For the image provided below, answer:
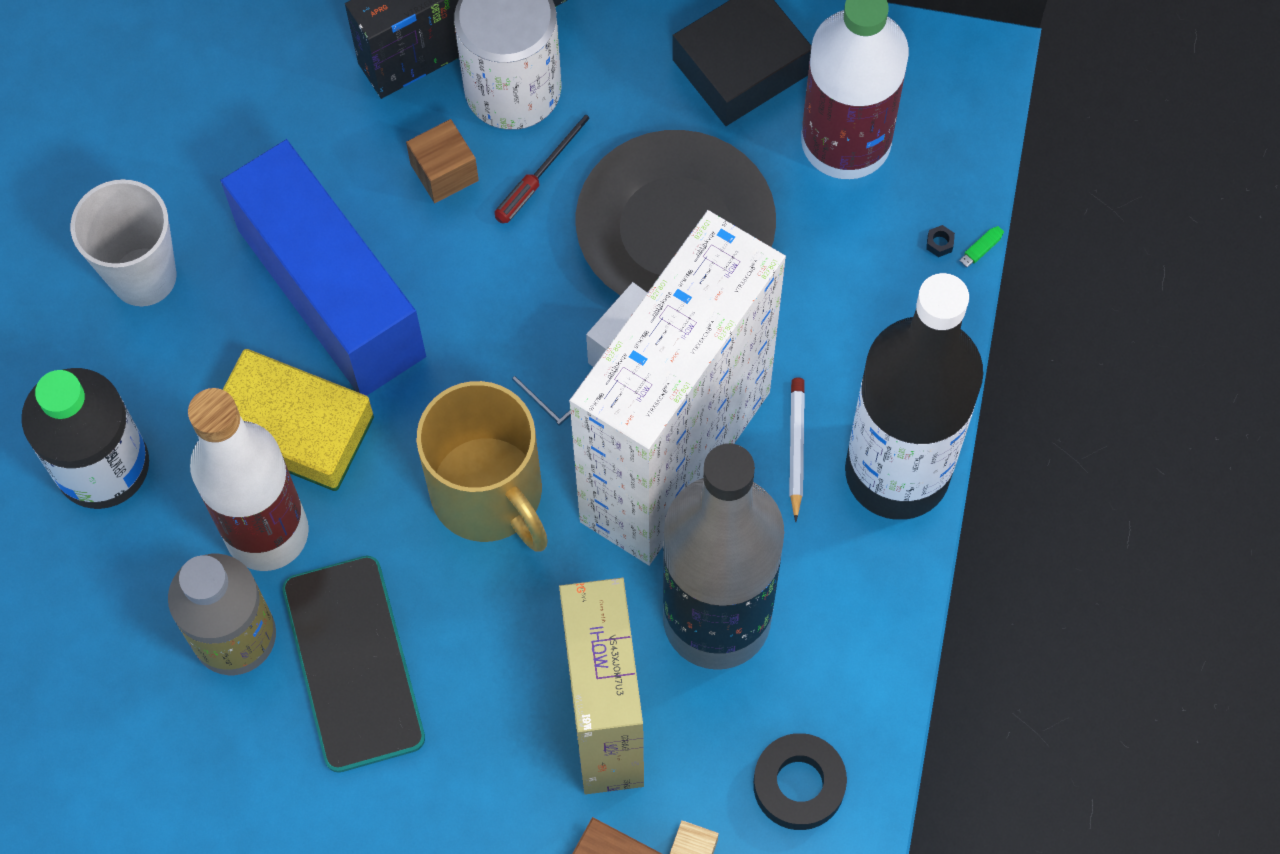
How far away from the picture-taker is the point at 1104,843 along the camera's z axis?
2.337m

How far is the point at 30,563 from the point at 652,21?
0.622 m

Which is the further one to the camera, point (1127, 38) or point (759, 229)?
point (1127, 38)

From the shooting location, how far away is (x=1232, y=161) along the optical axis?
2.601 metres

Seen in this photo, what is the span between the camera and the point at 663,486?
1.629 m

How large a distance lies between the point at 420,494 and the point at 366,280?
15.8 cm

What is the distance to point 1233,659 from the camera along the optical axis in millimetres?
2402

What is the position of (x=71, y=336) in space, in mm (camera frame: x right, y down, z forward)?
(-417, -66, 1807)

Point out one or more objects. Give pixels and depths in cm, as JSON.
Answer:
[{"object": "box", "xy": [603, 685], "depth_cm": 153.1}]

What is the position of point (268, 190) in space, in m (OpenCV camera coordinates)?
(-0.265, -0.169, 1.755)

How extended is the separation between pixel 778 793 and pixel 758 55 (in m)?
0.557

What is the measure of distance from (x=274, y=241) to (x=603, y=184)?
0.255 m

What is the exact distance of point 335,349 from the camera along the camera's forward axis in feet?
5.753

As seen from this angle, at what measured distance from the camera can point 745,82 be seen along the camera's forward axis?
1837 millimetres

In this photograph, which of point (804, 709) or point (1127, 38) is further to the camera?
point (1127, 38)

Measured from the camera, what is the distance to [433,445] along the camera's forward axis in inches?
67.86

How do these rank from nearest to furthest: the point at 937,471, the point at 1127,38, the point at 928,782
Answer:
the point at 937,471, the point at 928,782, the point at 1127,38

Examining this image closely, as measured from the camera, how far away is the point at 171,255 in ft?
5.844
